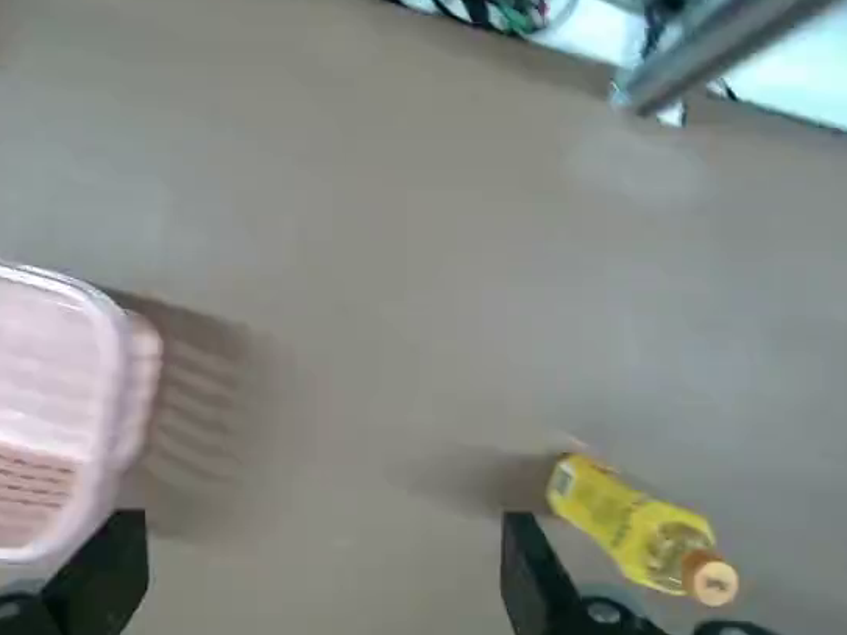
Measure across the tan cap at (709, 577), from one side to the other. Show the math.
True size ≈ 2.8 cm
Edge pixels: (692, 597), (723, 562)
Size in the image = √((723 - 692)² + (597 - 562)²) = 47 px
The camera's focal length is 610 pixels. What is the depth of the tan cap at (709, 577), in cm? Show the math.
Depth = focal length × true size / size in the image = 610 × 2.8 / 47 = 36.3 cm
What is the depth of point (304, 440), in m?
0.582
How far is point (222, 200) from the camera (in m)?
0.579
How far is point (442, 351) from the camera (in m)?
0.587
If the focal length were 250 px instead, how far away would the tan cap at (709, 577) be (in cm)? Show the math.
Depth = focal length × true size / size in the image = 250 × 2.8 / 47 = 14.9 cm
